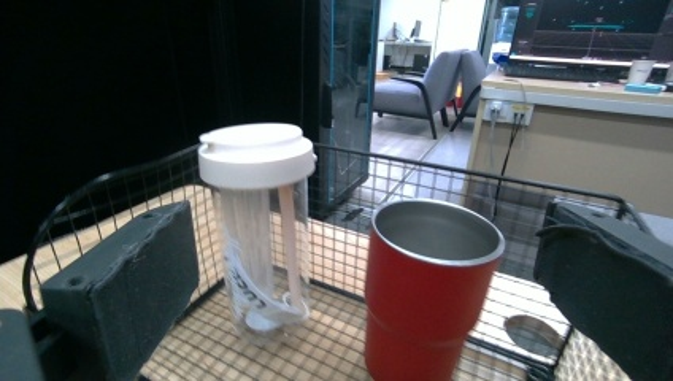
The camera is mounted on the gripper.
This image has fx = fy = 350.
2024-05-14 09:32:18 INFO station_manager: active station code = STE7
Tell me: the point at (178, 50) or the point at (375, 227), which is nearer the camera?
The point at (375, 227)
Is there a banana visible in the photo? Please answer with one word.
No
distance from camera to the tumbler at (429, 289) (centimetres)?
20.2 centimetres
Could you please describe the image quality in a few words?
Slightly soft, with a bright background
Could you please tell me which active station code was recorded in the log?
The active station code recorded in the log is STE7.
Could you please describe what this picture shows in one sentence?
Two drink containers stand in a black wire basket between dark gripper fingers, with an office-like room in the background.
